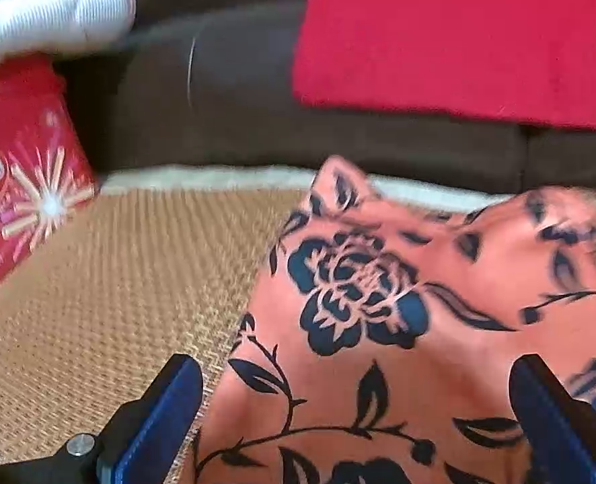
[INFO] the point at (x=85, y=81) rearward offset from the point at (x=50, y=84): 83 mm
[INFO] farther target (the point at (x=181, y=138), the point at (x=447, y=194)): The point at (x=181, y=138)
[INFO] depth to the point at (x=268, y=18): 378 mm
